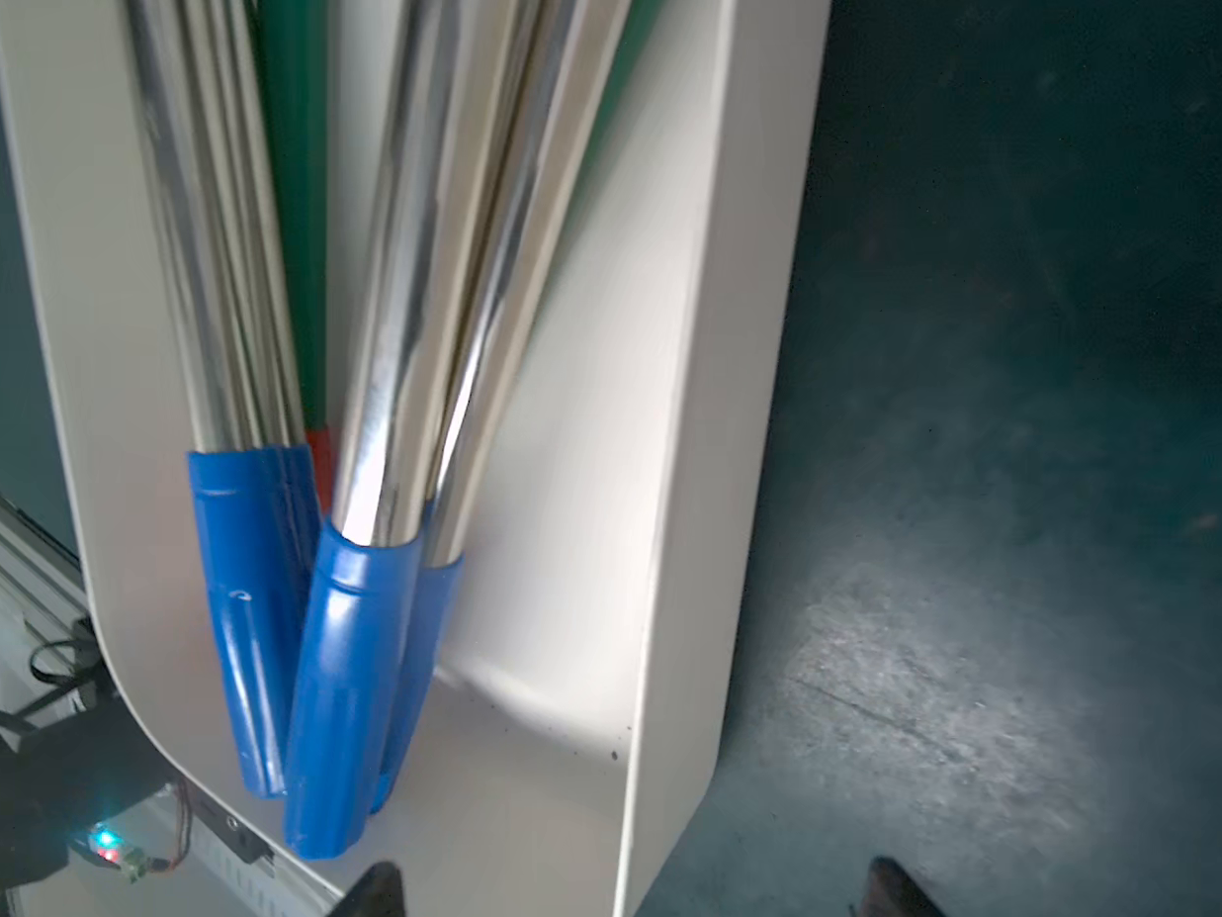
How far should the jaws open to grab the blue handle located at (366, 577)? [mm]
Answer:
~28 mm
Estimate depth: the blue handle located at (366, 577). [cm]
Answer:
~18.4 cm
